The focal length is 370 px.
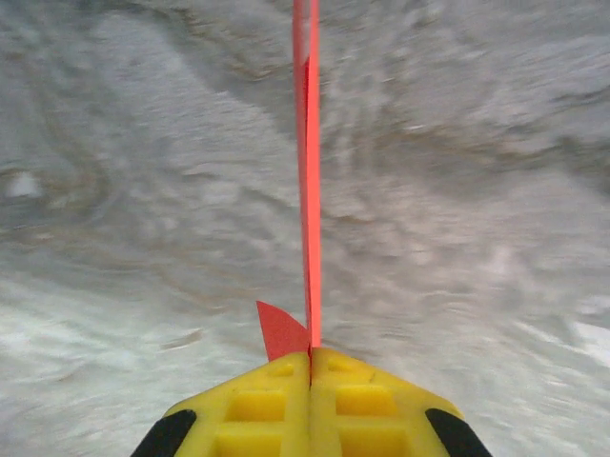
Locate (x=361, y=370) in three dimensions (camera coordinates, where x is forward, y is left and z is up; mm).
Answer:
(78, -12, -30)

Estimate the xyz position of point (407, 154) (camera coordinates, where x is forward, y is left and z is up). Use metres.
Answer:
(0.225, -0.061, 0.045)

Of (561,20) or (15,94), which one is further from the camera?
(15,94)

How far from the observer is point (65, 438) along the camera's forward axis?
0.22 m

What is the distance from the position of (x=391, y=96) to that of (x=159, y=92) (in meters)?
0.15

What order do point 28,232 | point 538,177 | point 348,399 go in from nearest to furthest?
point 348,399
point 538,177
point 28,232

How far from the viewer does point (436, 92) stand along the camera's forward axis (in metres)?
0.23

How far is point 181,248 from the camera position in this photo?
230 mm

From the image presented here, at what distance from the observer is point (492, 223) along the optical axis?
21.6 cm

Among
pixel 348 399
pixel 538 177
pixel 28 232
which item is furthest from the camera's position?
pixel 28 232

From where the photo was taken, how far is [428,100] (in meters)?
0.23

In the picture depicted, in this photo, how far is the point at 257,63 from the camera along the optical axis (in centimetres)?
23.9

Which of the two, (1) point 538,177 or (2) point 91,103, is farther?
(2) point 91,103

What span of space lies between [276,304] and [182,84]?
155mm

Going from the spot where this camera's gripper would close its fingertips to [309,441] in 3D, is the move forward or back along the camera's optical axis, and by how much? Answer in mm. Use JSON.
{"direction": "back", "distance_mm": 37}

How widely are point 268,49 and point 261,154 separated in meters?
0.07

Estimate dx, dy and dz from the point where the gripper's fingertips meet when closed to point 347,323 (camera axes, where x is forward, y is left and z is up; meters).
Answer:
(0.124, -0.023, -0.020)

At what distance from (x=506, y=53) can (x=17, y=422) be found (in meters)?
0.38

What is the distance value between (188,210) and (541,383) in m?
0.23

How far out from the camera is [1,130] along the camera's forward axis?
0.818 ft

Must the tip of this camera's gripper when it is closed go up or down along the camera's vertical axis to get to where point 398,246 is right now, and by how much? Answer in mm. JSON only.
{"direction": "up", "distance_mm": 25}

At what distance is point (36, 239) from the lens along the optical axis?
0.784ft

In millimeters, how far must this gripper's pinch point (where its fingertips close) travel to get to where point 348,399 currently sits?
23

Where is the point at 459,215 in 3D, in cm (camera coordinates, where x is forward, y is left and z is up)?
(21.8, -9.0, 0.8)

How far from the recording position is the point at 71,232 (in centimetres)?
23.7

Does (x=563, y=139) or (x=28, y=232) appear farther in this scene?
(x=28, y=232)

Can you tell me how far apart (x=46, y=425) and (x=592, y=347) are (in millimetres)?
323
